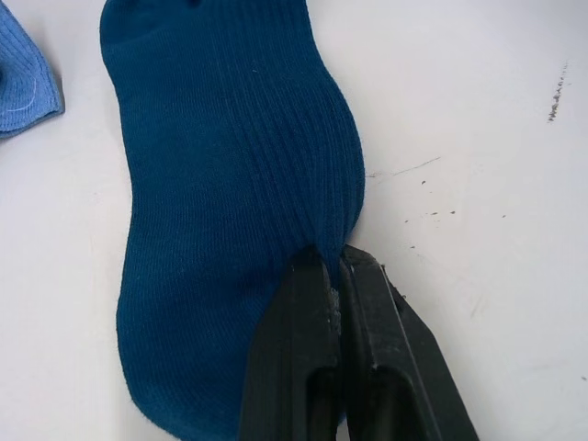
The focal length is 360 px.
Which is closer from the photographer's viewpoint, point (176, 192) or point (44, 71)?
point (176, 192)

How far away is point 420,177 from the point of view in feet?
0.367

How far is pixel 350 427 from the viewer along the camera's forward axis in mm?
66

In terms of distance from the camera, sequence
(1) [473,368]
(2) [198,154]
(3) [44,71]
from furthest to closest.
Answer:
(3) [44,71]
(2) [198,154]
(1) [473,368]

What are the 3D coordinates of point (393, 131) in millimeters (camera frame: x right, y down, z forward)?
(33, -29, 119)

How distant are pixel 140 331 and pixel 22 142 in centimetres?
15.2

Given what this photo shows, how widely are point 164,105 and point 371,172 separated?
7.7 cm

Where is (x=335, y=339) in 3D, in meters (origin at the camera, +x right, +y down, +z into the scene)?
(0.007, 0.021, 0.063)

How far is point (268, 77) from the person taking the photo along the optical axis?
0.119 metres

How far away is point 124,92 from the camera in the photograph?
0.140 metres

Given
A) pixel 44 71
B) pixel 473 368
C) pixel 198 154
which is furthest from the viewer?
pixel 44 71

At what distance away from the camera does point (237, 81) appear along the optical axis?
0.122 m

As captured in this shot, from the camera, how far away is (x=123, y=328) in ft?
0.311

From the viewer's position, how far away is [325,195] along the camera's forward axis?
9.8cm

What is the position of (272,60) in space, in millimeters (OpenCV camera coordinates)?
(-7, -54, 122)

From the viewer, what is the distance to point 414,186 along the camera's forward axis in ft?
0.364

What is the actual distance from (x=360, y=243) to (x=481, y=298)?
0.035 metres

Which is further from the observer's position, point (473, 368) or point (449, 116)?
point (449, 116)

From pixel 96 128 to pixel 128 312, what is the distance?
111 mm

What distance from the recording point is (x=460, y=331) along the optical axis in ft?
0.305

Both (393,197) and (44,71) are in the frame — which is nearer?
(393,197)

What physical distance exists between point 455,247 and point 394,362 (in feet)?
0.178

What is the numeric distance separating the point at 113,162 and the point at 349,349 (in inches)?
5.22
